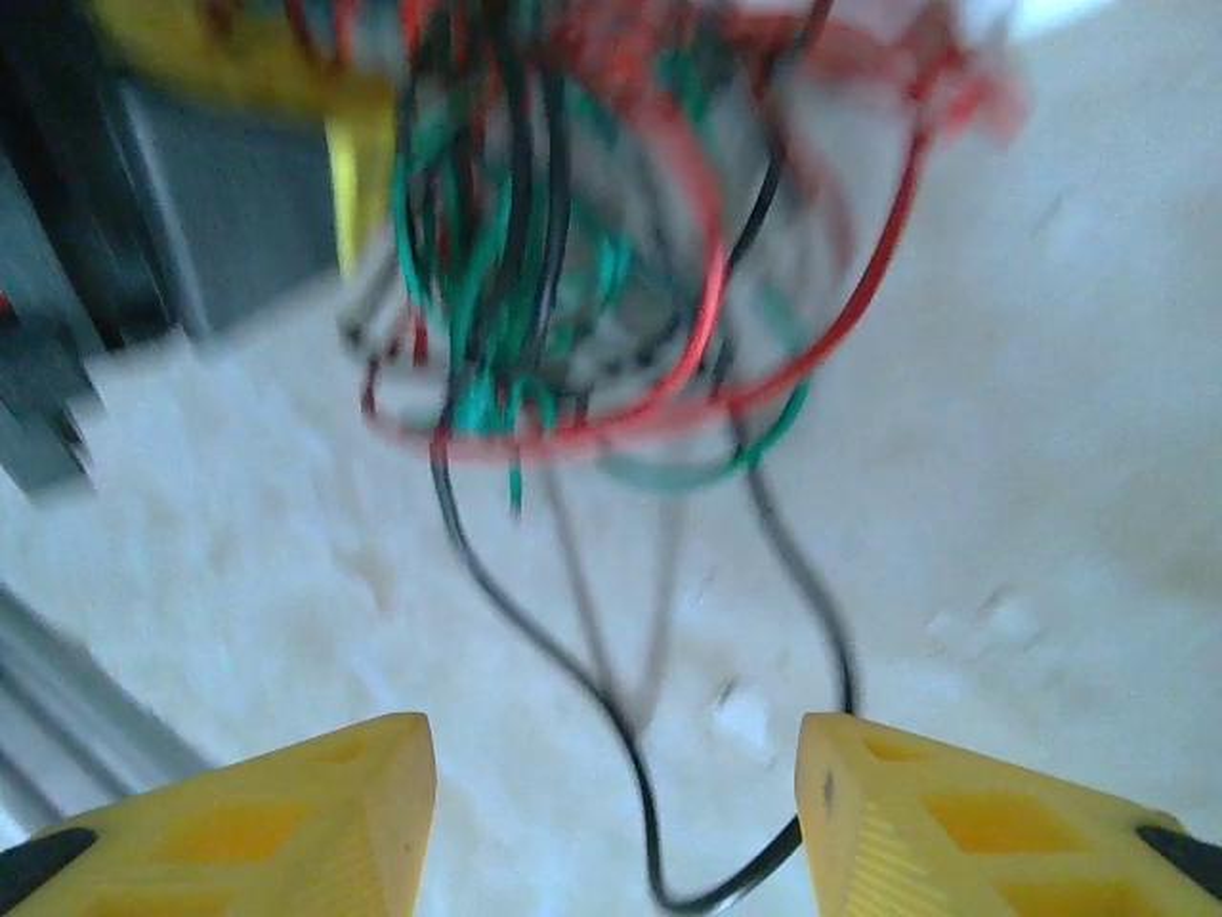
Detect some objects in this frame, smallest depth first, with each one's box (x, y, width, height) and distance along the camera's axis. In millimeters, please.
yellow plastic part: [92, 0, 303, 273]; 142 mm
red wire: [752, 80, 103, 201]; 156 mm
red wire: [363, 126, 567, 338]; 176 mm
gray metal rail: [0, 586, 210, 247]; 270 mm

